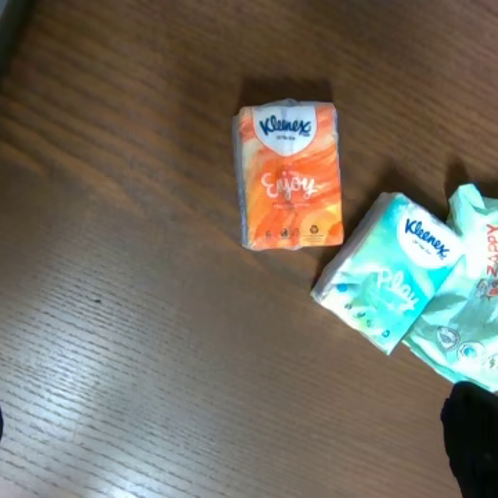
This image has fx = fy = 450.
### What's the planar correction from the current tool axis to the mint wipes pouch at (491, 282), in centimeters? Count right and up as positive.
[15.0, -5.1]

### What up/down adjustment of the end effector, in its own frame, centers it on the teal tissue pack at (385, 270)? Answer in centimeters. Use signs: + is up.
-4.3

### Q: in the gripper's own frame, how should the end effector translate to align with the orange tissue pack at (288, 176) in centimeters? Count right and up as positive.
[3.7, 0.5]

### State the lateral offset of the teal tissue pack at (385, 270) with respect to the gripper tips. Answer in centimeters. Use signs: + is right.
9.0

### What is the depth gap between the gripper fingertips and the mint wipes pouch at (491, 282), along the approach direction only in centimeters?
14.0

